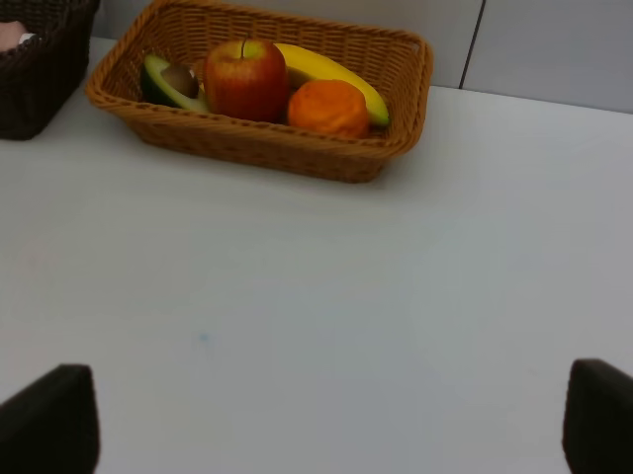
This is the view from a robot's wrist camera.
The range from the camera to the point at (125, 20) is 67 cm.
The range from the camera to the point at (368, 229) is 52 cm.
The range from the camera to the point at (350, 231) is 52 cm.
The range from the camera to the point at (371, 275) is 49 cm.
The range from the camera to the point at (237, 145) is 53 cm.
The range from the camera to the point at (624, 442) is 10 cm.
